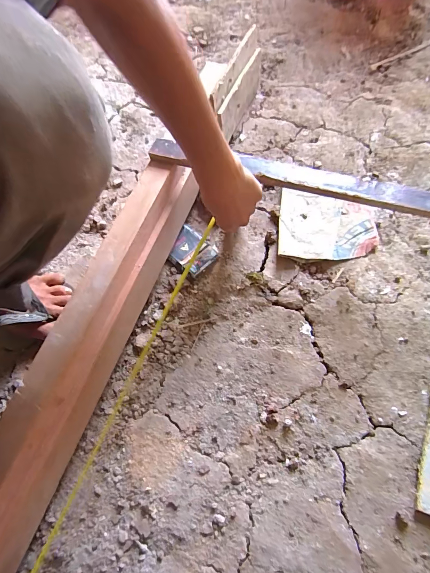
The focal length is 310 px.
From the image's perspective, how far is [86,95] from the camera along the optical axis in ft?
0.630

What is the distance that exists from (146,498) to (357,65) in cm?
107.1

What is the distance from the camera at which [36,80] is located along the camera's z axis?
6.62 inches

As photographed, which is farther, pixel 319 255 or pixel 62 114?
pixel 319 255

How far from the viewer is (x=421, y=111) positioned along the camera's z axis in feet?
2.340

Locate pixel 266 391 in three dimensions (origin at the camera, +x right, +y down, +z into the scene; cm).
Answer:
(7.9, 16.3, 45.2)

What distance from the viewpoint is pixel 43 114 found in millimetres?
171

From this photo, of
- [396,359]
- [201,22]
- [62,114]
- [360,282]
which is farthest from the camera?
[201,22]

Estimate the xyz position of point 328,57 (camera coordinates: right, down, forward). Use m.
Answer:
(0.301, -0.593, 0.863)

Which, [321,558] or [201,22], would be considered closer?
[321,558]

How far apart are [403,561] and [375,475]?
94 millimetres

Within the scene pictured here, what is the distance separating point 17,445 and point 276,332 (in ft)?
1.231

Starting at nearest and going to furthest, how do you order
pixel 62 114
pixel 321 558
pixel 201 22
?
pixel 62 114, pixel 321 558, pixel 201 22

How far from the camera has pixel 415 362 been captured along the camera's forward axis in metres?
0.447

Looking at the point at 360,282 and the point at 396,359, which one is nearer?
the point at 396,359

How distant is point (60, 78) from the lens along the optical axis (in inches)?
7.02

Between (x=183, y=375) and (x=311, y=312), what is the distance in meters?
0.234

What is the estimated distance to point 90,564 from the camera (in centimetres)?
36.9

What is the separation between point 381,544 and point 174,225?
0.551m

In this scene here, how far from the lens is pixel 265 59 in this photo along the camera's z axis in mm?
870

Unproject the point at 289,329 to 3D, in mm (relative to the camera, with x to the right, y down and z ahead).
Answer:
(123, 74, 493)

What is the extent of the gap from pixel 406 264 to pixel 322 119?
0.399 meters

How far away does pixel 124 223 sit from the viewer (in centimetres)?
47.2
